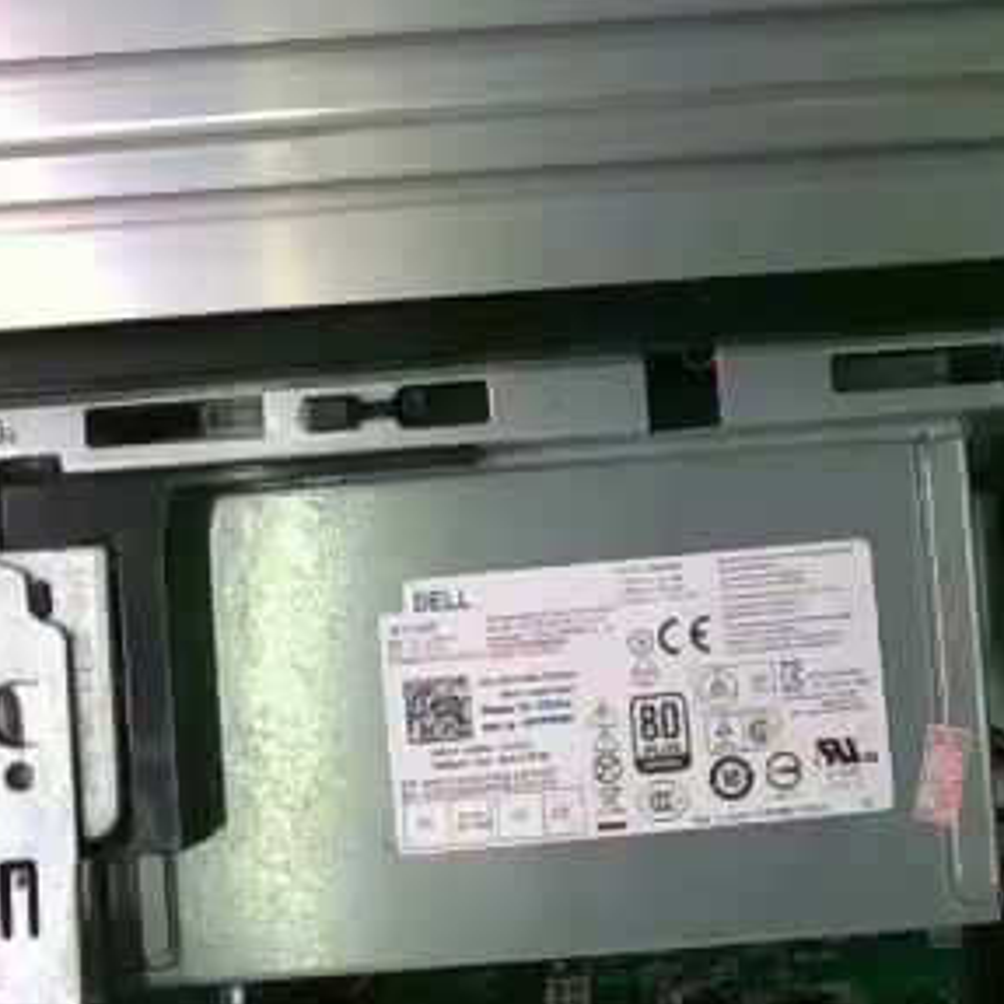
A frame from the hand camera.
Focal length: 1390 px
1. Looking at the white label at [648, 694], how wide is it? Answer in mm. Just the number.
42
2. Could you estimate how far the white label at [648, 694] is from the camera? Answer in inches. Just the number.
8.5
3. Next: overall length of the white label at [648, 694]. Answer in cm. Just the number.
7.7
